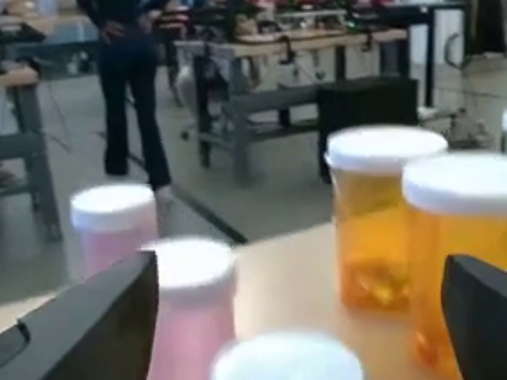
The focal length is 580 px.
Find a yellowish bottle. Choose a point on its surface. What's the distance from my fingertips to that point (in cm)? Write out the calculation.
Where the fingertips would meet: pixel (313, 283), depth ≈ 11.0 cm
Yellowish bottle: pixel (372, 150), depth ≈ 21.9 cm
Ahead = object depth − fingertip depth = 21.9 − 11.0 = 10.9 cm
Right of the fingertips ≈ 3.2 cm
Down from the fingertips ≈ -3.1 cm
Total distance = √(ahead² + right² + down²) = √(10.9² + 3.2² + (-3.1)²) = 11.8 cm
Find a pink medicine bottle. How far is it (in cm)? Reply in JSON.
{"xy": [193, 259], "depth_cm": 14.7}
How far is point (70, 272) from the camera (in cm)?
242.4
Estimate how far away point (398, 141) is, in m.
0.229
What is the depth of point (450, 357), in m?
0.190
